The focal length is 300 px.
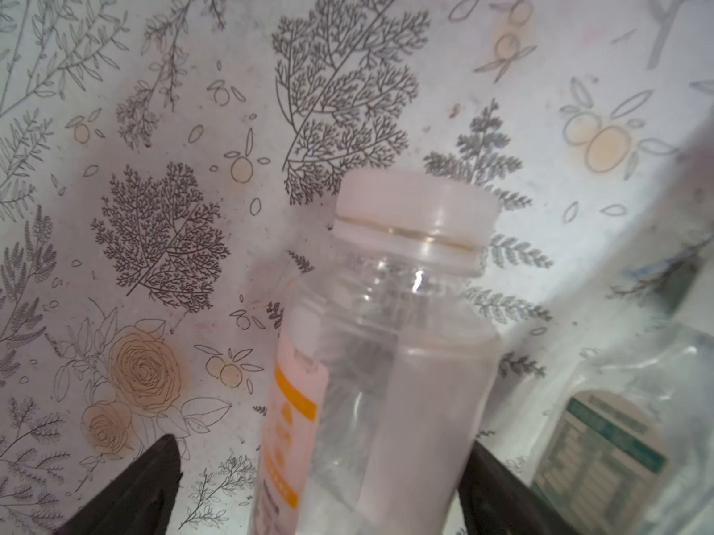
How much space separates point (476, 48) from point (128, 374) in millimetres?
186

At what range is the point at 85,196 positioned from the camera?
0.12 meters

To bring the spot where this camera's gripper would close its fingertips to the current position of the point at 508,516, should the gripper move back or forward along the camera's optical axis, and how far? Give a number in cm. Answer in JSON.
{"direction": "back", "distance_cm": 2.1}

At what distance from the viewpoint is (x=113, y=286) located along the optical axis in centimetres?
12.2

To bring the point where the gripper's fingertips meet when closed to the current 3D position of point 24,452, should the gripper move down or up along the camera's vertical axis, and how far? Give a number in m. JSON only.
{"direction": "down", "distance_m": 0.041}

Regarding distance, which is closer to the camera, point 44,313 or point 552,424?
point 552,424

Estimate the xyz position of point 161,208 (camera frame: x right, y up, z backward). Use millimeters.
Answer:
(-82, 23, -116)

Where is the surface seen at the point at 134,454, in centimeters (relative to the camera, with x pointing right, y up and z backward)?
(-11.2, -8.8, -13.3)

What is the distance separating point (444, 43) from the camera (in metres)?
0.10

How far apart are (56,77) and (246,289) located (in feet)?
0.37

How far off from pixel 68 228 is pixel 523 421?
0.20m

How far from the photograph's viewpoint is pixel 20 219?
4.71 inches

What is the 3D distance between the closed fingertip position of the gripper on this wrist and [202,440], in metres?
0.07

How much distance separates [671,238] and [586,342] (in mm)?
39

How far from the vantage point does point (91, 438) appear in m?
0.13

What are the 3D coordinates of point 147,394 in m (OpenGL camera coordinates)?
(-0.100, -0.057, -0.128)

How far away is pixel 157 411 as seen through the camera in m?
0.13

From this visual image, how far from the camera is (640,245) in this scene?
0.11 m

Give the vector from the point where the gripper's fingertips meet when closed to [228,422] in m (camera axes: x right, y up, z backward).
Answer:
(-0.046, -0.011, -0.037)

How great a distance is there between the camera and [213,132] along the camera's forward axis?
111mm

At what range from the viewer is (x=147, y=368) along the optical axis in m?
0.13

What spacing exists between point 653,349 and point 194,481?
0.634ft

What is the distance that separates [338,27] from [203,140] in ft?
0.20
